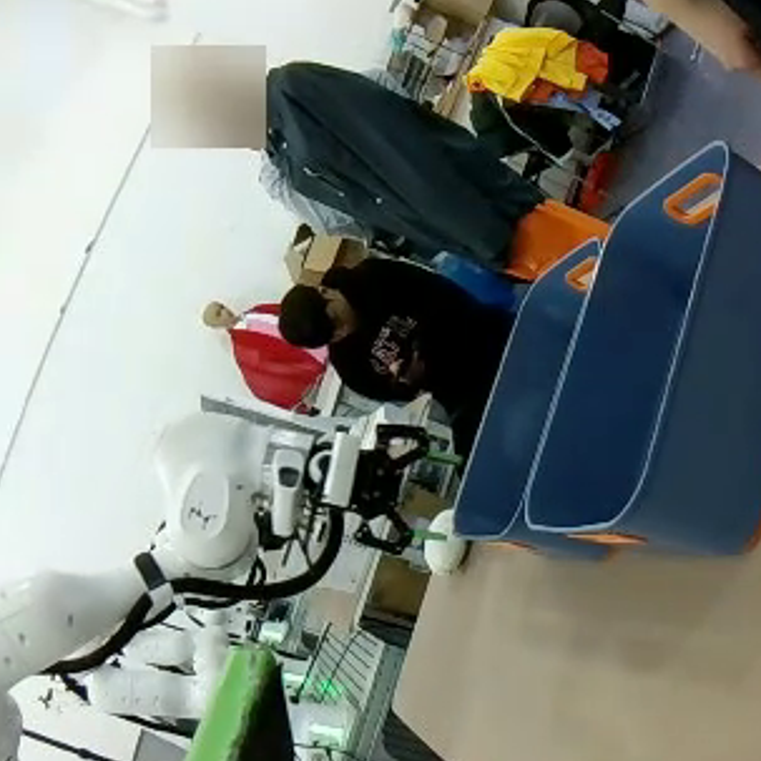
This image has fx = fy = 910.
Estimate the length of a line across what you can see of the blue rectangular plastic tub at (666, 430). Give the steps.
Actual size ≈ 26.0 cm
Edge pixels: (638, 544), (730, 153)
Size in pixels = sqrt((730 - 638)^2 + (544 - 153)^2) = 402 px
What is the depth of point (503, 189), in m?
2.30
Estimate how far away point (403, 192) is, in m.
2.21
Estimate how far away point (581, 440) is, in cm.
72.4
